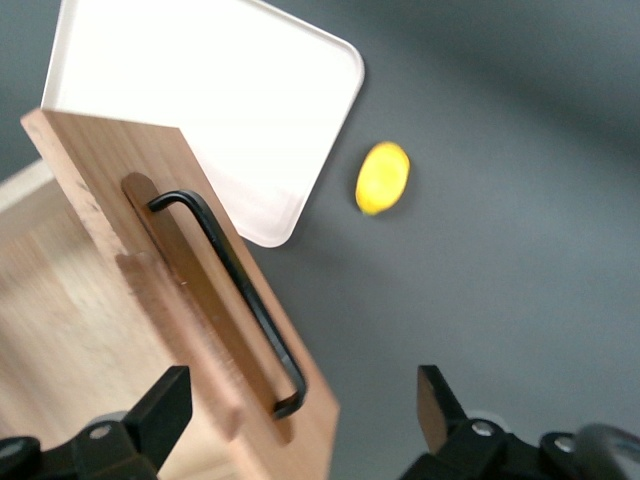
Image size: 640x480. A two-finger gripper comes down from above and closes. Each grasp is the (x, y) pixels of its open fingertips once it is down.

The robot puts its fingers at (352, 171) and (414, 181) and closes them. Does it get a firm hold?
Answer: Yes

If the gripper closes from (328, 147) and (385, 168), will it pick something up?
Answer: No

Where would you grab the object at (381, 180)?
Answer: [[352, 170], [411, 188]]

